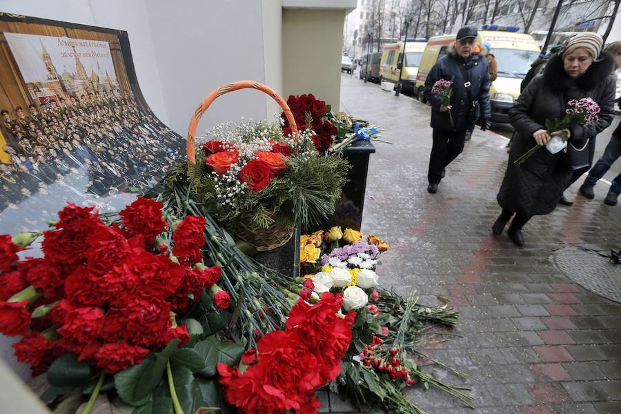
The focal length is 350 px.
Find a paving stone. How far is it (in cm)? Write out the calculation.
Pixel: (584, 370)
Edge pixels: (563, 367), (605, 375)
Apparent size = √((605 − 563)² + (375 − 367)²) = 43 px
Physical size ≈ 18.7 cm
Distance from the camera = focal length × physical size / apparent size = 350 × 18.7 / 43 = 152.2 cm
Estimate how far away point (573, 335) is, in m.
1.705
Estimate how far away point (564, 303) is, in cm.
190.9
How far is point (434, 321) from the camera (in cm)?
175.0
